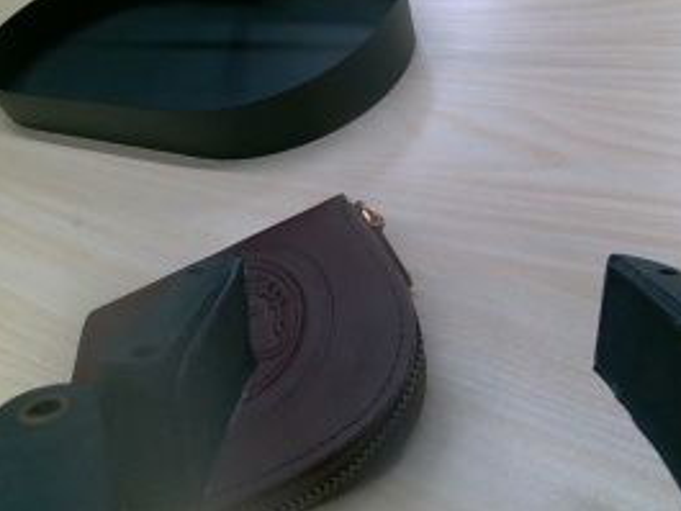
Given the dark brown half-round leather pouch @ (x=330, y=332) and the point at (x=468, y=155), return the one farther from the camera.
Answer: The point at (x=468, y=155) sits farther back.
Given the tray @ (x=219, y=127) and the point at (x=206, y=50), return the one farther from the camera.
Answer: The point at (x=206, y=50) sits farther back.
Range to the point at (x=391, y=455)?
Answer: Roughly 15.9 cm from the viewpoint.
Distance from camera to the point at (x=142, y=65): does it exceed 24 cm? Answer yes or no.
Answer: yes
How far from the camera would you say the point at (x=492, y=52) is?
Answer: 26.5 cm or so.
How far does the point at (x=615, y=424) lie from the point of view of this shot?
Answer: I'd say 14.6 cm.
